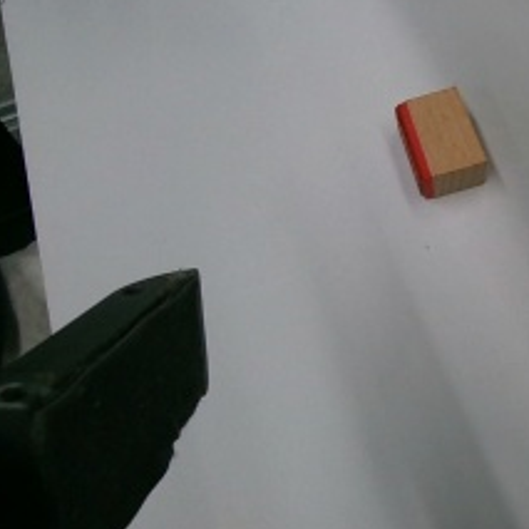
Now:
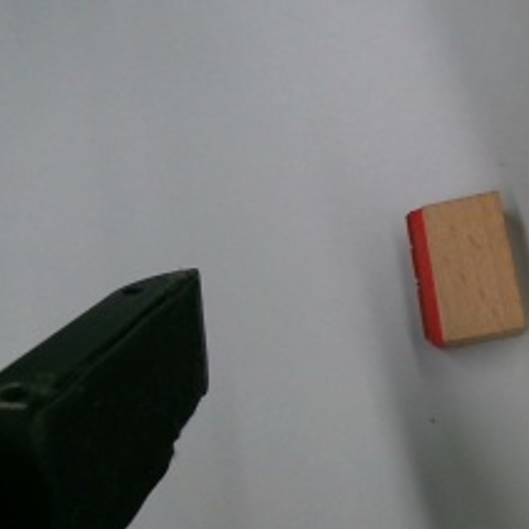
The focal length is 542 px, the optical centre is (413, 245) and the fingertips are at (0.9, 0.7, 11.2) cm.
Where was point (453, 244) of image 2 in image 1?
[430, 119]
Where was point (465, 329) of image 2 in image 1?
[446, 167]
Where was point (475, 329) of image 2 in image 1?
[453, 166]
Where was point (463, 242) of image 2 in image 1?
[437, 117]
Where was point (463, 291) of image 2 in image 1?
[441, 146]
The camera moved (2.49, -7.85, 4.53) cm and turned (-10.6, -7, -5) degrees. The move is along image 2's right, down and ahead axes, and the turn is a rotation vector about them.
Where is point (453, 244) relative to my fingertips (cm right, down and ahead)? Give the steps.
Match in image 1: (430, 119)
Lens distortion: small
Without the rotation = (430, 119) rotated by (10.6, 7, 5) degrees = (517, 10)
Disparity in y = 10 − 244 = -234 px
Pixels from centre = 10 − 245 = -235 px
Depth = (focal length × move down − pixels from centre × move ahead) ÷ disparity = (542 × (-7.85) − (-235) × 4.53) ÷ (-234) = (-4254.7 − (-1064.55)) ÷ (-234) = -3190.15 ÷ (-234) = 13.6 cm
Right of the camera = (x − centre x) × depth ÷ focal length = (453 − 413) × 13.6 ÷ 542 = 1.0 cm
Down from the camera = (y − centre y) × depth ÷ focal length = (244 − 245) × 13.6 ÷ 542 = 0.0 cm
From the fingertips = (right, down, depth) − fingertips = (1.0, 0.0, 13.6) − (0.9, 0.7, 11.2) = (0.1, -0.7, 2.4) cm
Would closing now pinch that exact spot? no
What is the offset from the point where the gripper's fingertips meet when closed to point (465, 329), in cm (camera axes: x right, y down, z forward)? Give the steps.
Match in image 1: (446, 167)
Lens distortion: small
Without the rotation = (446, 167) rotated by (10.6, 7, 5) degrees = (528, 65)
Disparity in y = 65 − 329 = -264 px
Pixels from centre = 65 − 245 = -180 px
Depth = (focal length × move down − pixels from centre × move ahead) ÷ disparity = (542 × (-7.85) − (-180) × 4.53) ÷ (-264) = (-4254.7 − (-815.4)) ÷ (-264) = -3439.3 ÷ (-264) = 13.0 cm
Right of the camera = (x − centre x) × depth ÷ focal length = (465 − 413) × 13.0 ÷ 542 = 1.2 cm
Down from the camera = (y − centre y) × depth ÷ focal length = (329 − 245) × 13.0 ÷ 542 = 2.0 cm
From the fingertips = (right, down, depth) − fingertips = (1.2, 2.0, 13.0) − (0.9, 0.7, 11.2) = (0.3, 1.3, 1.8) cm
Would closing now pinch that exact spot? no
